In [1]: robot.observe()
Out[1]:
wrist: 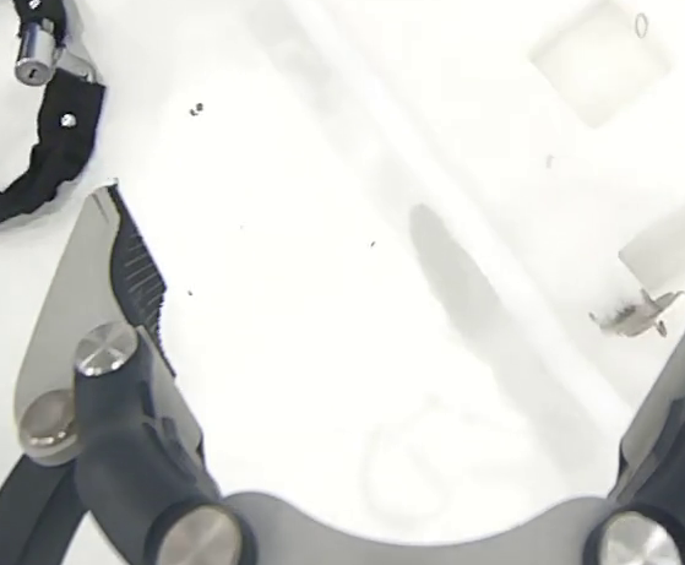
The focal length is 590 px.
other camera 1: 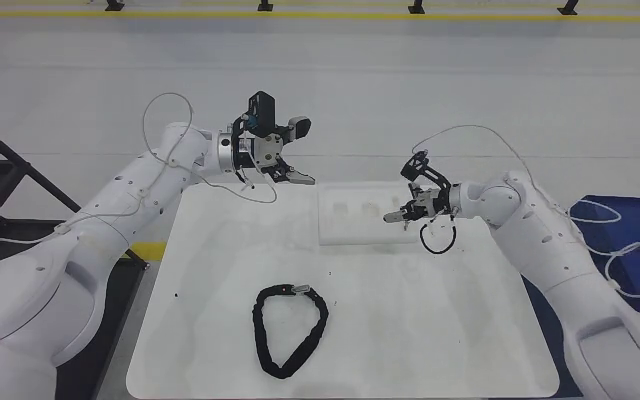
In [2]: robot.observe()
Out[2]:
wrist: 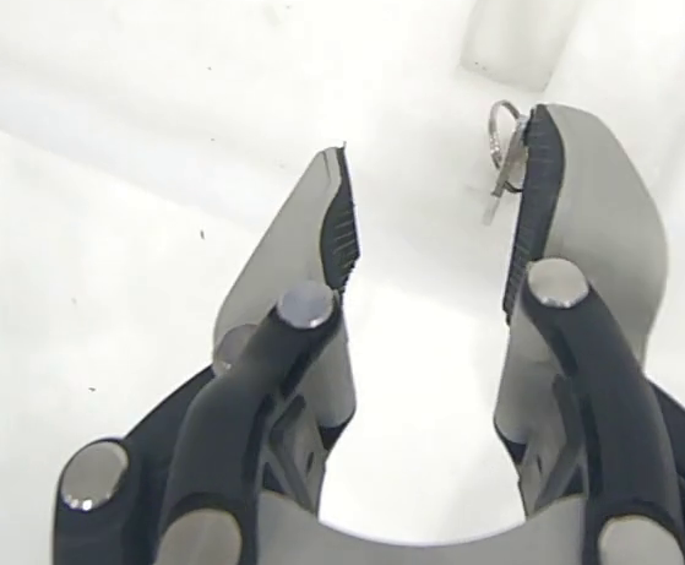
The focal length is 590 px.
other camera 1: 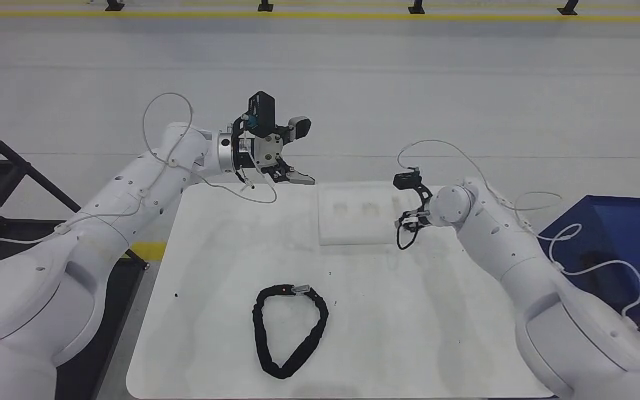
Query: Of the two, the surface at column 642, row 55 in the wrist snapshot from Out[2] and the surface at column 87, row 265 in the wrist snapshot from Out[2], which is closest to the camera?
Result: The surface at column 642, row 55 in the wrist snapshot from Out[2], it seems.
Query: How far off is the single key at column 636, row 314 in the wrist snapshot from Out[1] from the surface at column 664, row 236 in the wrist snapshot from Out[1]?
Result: Somewhere around 1.4 in.
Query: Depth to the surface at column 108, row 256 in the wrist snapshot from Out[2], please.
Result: Close to 10.0 in.
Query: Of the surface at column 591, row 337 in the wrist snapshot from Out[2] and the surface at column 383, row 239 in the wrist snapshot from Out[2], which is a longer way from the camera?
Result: The farther one is the surface at column 383, row 239 in the wrist snapshot from Out[2].
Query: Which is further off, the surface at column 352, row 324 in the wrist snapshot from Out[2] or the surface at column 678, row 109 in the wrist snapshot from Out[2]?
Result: Probably the surface at column 352, row 324 in the wrist snapshot from Out[2].
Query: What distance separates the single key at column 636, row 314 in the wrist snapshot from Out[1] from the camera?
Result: I'd say 9.2 in.
